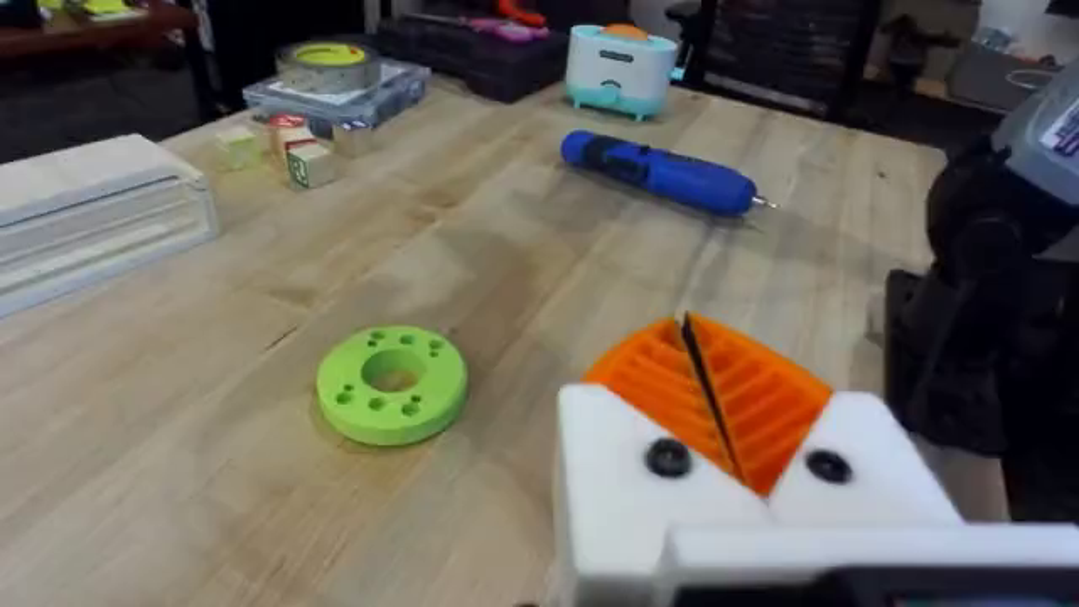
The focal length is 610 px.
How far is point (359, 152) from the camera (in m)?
0.638
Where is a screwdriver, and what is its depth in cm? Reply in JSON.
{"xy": [702, 184], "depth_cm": 59.2}
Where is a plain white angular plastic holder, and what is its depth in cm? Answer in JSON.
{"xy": [107, 203], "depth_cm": 45.1}
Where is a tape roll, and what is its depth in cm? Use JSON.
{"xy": [324, 66], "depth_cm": 66.5}
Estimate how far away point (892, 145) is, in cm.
81.9
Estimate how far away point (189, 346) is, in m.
0.398
